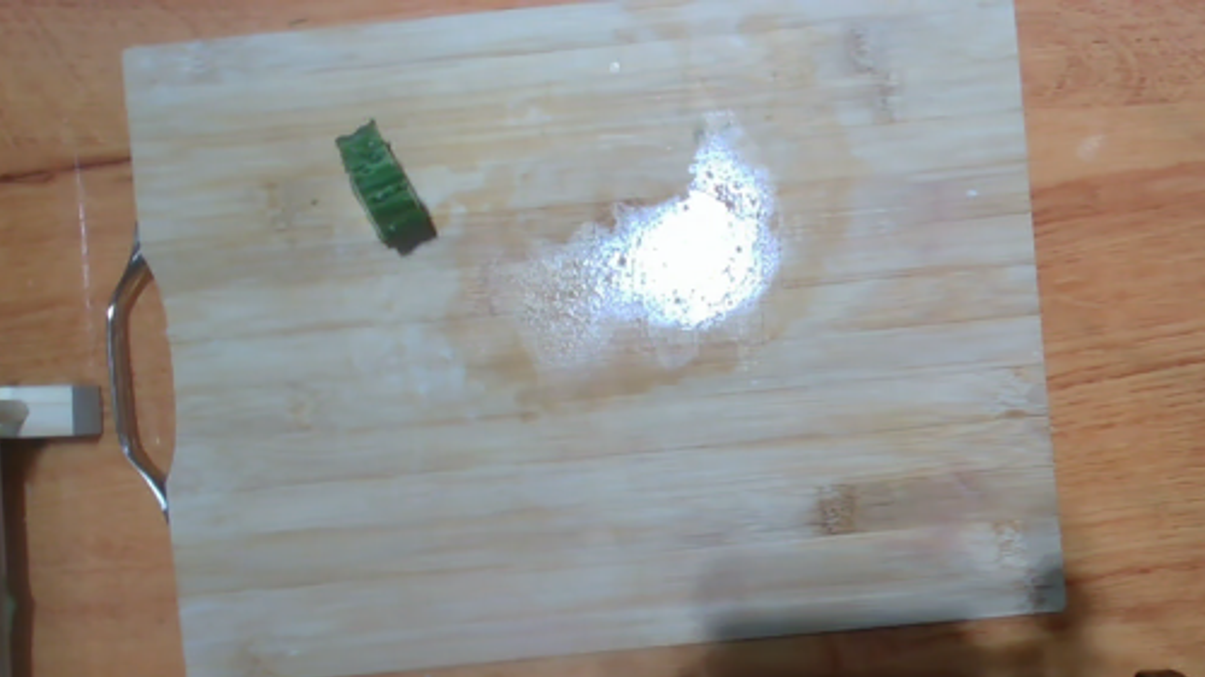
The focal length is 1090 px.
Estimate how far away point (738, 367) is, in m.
0.41
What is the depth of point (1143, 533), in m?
0.43
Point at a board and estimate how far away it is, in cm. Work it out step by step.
Position in the image: (642, 422)
Edge pixels: (173, 367), (1035, 287)
Size in pixels = √((1035 − 173)² + (367 − 287)²) = 866 px
Physical size ≈ 32.4 cm
Depth = focal length × physical size / size in pixels = 1090 × 32.4 / 866 = 40.8 cm
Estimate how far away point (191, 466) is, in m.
0.41
